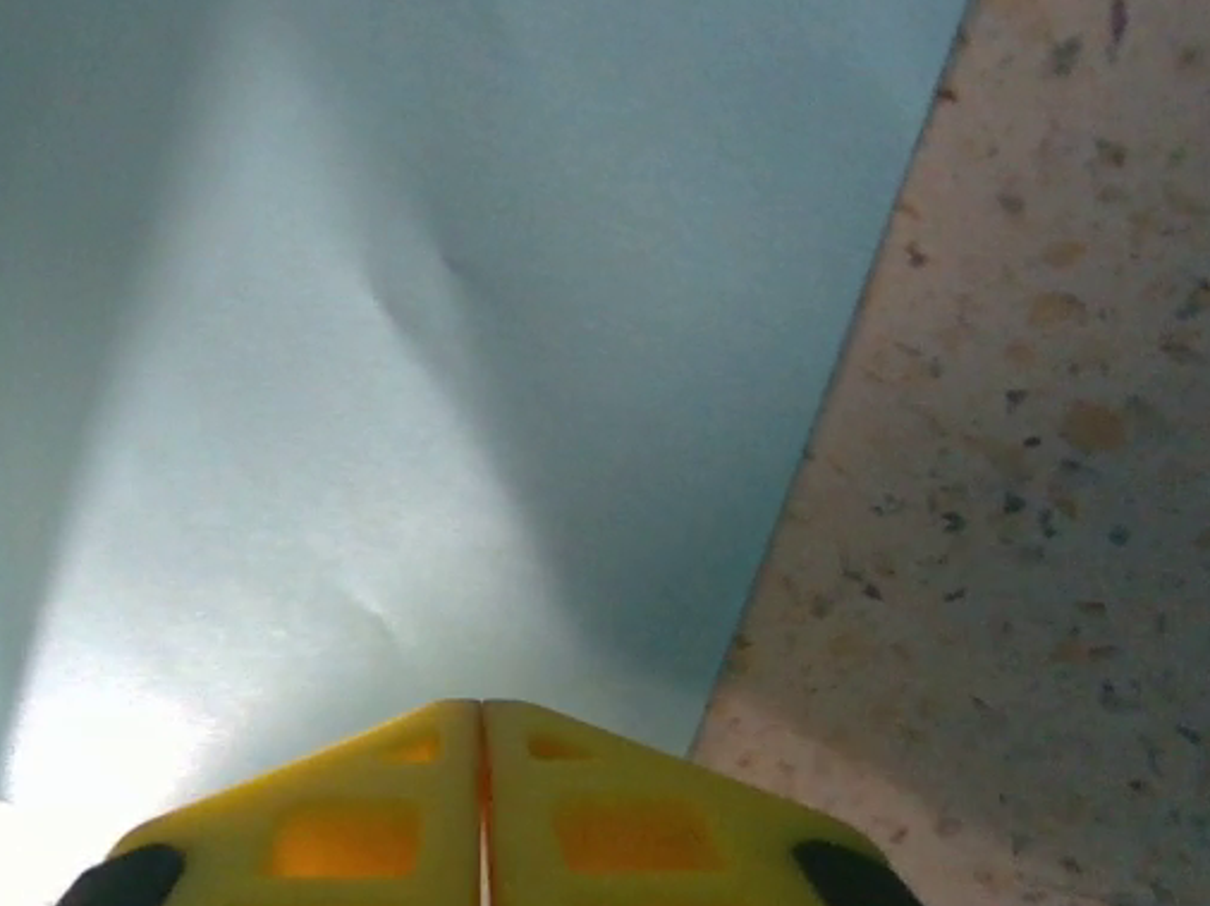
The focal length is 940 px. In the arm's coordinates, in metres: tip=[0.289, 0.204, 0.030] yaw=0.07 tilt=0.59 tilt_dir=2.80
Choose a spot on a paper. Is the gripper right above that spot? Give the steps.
Paper: pixel (393, 225)
Going straight down, the gripper lands at: (574, 657)
Gap right in the image: about -0.024 m
Gap up in the image: about 0.051 m
Image right, in the arm's axes = (cos(yaw), sin(yaw)) = (cos(0.07), sin(0.07)) = (0.998, 0.070)
Image up, in the arm's axes = (-sin(yaw), cos(yaw)) = (-0.070, 0.998)
Move = gap right * image right + gap up * image up = -0.024 * (0.998, 0.070) + 0.051 * (-0.070, 0.998) = (-0.028, 0.049) m
Target = tip + move = (0.289, 0.204) + (-0.028, 0.049) = (0.261, 0.253) m
Distance to move = sqrt((-0.028)^2 + 0.049^2) = 0.056 m
Lined up (within 0.02 m)? 0.056 >= 0.02, so no
